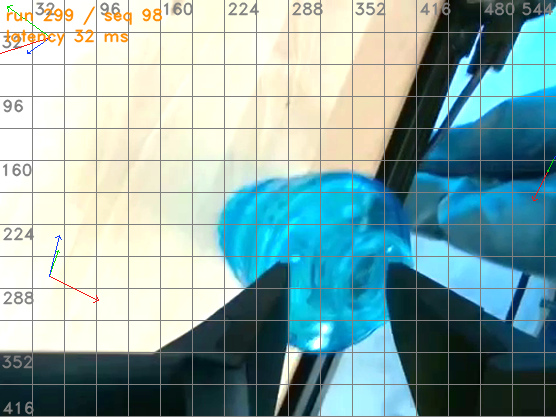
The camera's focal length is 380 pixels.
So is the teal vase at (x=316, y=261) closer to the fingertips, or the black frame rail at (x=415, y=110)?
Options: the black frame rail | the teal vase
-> the teal vase
